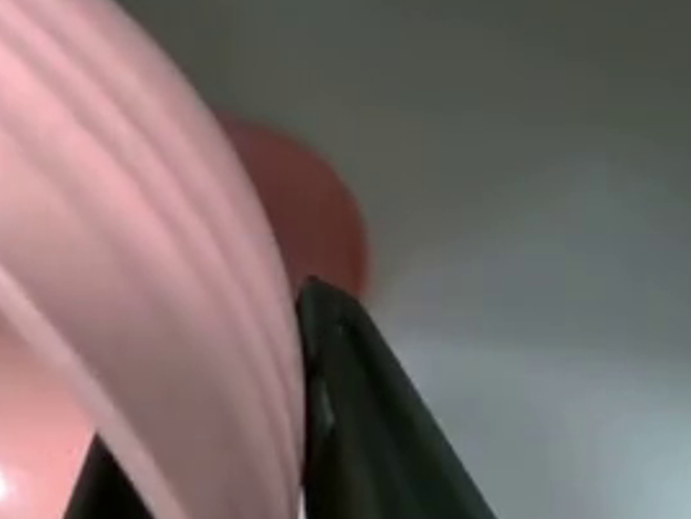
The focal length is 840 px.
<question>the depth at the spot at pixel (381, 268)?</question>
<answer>Seen from the camera, the spot at pixel (381, 268) lies at a depth of 32.2 centimetres.</answer>
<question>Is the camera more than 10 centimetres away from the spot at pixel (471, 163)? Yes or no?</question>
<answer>Yes.</answer>
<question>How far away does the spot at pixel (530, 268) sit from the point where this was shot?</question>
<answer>The z-distance from the camera to the spot at pixel (530, 268) is 31.7 centimetres.</answer>
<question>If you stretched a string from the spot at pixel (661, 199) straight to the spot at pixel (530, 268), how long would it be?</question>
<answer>The direct distance between the spot at pixel (661, 199) and the spot at pixel (530, 268) works out to 5.4 centimetres.</answer>
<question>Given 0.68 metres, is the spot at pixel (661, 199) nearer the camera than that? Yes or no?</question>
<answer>Yes.</answer>
